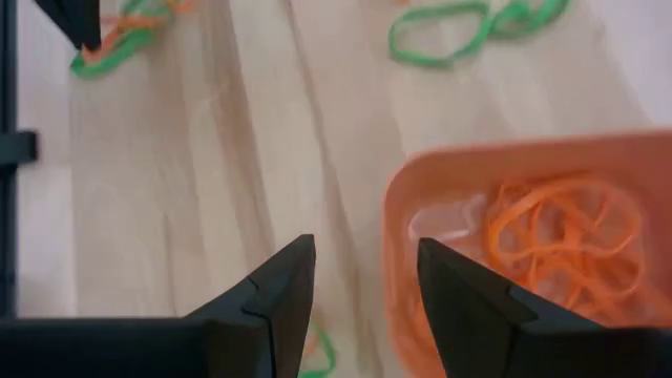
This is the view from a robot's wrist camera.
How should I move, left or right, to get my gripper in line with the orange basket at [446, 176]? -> Right
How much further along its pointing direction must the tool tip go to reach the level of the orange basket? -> Approx. 7.4 centimeters
